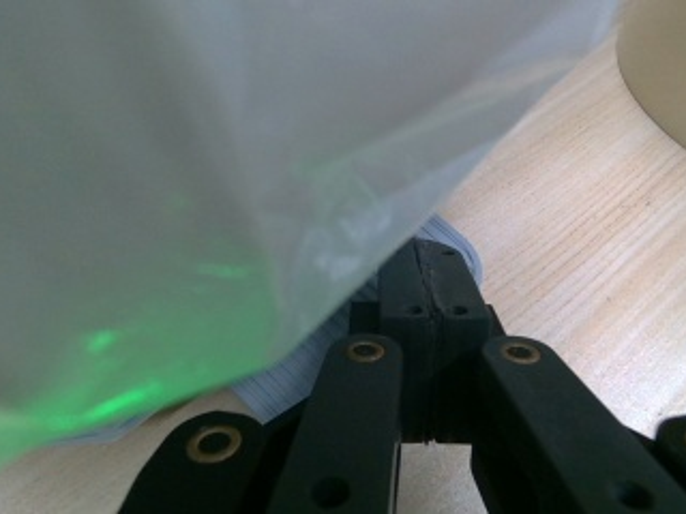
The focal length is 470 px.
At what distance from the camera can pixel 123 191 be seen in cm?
14.0

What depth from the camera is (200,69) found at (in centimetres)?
14.8

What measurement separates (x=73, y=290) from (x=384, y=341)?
96 mm

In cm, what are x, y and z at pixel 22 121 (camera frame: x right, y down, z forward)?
(-8.4, -3.6, 12.8)

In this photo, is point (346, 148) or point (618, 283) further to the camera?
point (346, 148)

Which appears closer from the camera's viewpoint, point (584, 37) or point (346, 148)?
point (346, 148)

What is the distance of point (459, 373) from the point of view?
7.7cm

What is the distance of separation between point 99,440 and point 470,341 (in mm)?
77

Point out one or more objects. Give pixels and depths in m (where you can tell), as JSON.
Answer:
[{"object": "grey ribbed pedal", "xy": [453, 236]}, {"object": "bag", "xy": [138, 161], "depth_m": 0.144}]

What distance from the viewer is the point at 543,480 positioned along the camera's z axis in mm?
49

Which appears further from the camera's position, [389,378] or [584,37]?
[584,37]

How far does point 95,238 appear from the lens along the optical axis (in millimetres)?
134

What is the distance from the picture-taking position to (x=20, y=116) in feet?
0.416

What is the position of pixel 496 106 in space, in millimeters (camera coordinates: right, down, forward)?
(60, -59, 177)

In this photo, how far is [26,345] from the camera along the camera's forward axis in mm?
118

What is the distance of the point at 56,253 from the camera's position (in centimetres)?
13.0

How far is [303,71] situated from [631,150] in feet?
0.410

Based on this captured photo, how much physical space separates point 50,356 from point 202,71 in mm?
92
